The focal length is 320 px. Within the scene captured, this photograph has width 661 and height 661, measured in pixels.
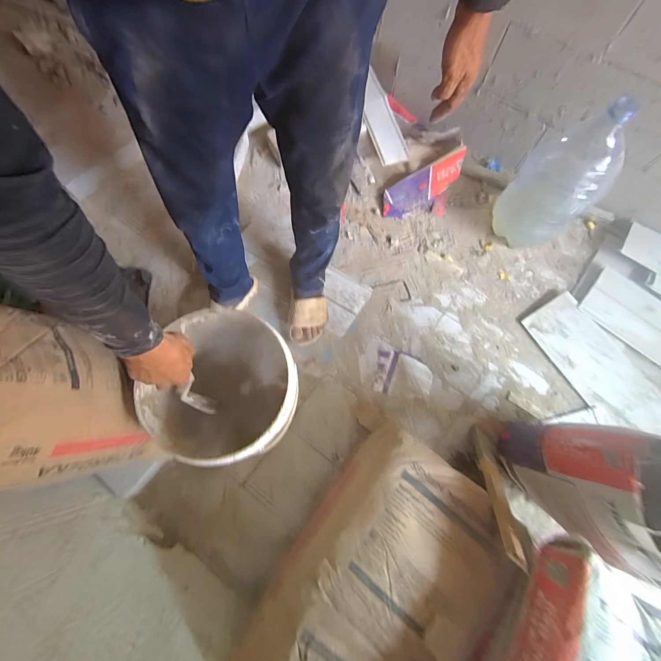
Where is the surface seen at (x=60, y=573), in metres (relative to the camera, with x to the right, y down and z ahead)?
(-0.462, 0.415, 0.543)

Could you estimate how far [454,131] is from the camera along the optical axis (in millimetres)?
1203

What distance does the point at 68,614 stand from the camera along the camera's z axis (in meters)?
0.50

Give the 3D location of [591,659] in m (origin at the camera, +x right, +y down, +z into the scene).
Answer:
(0.413, 0.520, 0.503)

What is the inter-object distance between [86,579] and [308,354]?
70.6 cm

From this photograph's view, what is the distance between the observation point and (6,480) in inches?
17.83

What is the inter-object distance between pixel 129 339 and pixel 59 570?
48.2cm

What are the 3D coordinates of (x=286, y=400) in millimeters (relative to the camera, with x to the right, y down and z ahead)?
(-88, 139, 630)

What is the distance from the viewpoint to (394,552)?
2.071 feet

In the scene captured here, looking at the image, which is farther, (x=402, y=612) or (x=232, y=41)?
(x=402, y=612)

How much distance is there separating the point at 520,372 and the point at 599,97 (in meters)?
0.85

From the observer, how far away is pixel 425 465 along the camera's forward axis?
2.380 feet

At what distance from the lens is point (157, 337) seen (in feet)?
1.37

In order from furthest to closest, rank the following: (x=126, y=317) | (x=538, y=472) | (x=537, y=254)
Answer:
1. (x=537, y=254)
2. (x=538, y=472)
3. (x=126, y=317)

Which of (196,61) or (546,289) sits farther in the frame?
(546,289)

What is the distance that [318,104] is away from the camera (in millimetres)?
495

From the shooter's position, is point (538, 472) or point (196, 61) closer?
point (196, 61)

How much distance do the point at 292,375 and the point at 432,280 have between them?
27.95 inches

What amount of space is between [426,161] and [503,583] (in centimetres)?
128.2

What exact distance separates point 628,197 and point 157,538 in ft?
6.06

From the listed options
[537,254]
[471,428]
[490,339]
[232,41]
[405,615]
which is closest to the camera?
[232,41]

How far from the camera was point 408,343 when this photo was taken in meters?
1.07

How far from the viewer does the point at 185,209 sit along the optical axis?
0.65 m
